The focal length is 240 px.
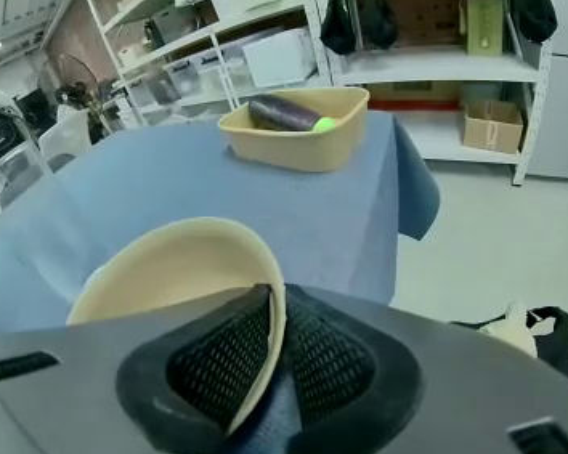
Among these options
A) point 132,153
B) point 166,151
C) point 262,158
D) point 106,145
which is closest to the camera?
point 262,158

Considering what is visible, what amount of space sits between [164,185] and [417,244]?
3.587 ft

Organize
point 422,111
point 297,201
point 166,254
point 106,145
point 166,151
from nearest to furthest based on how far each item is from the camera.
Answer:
point 166,254, point 297,201, point 166,151, point 106,145, point 422,111

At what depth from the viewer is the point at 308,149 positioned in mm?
200

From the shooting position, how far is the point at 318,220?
0.182 meters

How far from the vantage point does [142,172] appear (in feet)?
1.112

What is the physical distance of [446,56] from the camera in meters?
0.872

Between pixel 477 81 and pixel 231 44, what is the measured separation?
4.803 ft

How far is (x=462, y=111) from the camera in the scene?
1.117m

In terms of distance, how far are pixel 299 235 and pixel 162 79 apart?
1989 millimetres

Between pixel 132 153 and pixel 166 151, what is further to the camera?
pixel 132 153

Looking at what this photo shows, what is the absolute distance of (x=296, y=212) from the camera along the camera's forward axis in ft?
0.639

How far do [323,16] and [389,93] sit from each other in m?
0.830

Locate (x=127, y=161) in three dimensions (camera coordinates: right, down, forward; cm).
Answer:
(-29.7, -11.3, 39.6)

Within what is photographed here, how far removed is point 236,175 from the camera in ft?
0.845

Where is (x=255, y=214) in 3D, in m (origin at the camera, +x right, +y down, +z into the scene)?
(-0.024, -0.011, 0.208)

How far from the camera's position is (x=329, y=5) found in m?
0.731

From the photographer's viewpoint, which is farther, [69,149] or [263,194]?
[69,149]

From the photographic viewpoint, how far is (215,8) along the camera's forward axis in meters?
1.026

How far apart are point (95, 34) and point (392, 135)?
432.8 centimetres

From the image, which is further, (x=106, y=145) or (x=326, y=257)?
(x=106, y=145)

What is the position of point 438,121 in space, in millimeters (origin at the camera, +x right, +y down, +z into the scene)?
(965, -602, 1246)

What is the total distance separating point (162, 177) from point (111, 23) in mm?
2203
